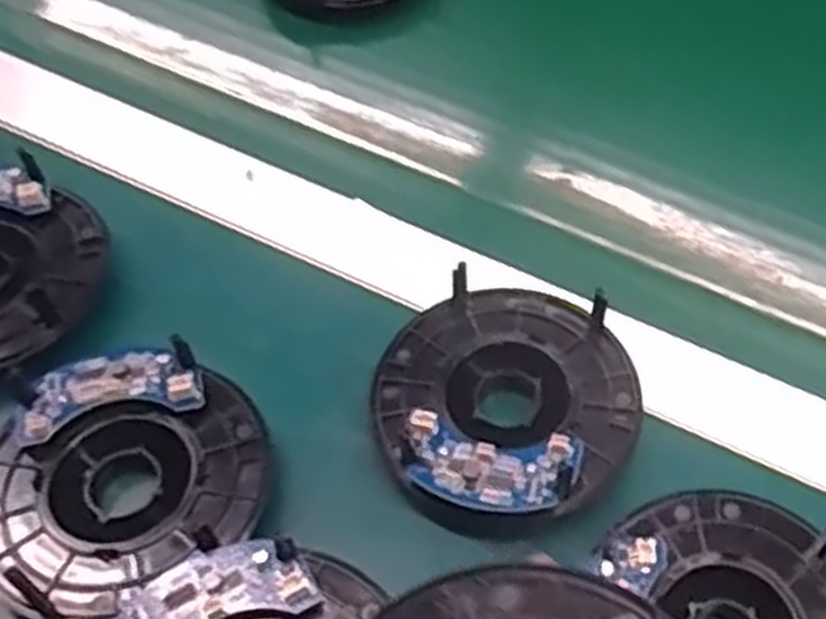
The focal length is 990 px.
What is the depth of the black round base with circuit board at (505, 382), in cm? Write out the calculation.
Endpoints: (460, 263), (460, 532)
Actual size ~ 10.5 cm
Size in pixels = 532 - 263 = 269 px
Depth = focal length * actual size / size in pixels = 990 * 10.5 / 269 = 38.6 cm
